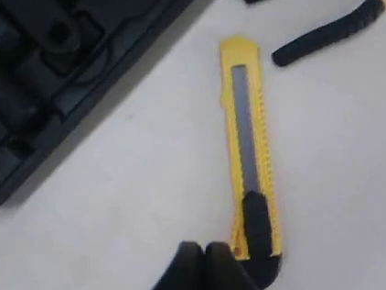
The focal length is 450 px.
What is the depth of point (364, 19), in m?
0.265
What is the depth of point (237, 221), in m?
0.273
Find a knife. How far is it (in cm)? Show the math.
Pixel: (251, 153)
Edge pixels: (229, 164), (271, 161)
Apparent span = sqrt((271 - 229)^2 + (164 - 161)^2) = 42 px
True span ≈ 2.5 cm
Depth = focal length * true span / apparent span = 450 * 2.5 / 42 = 26.8 cm
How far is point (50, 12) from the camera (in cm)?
25.6
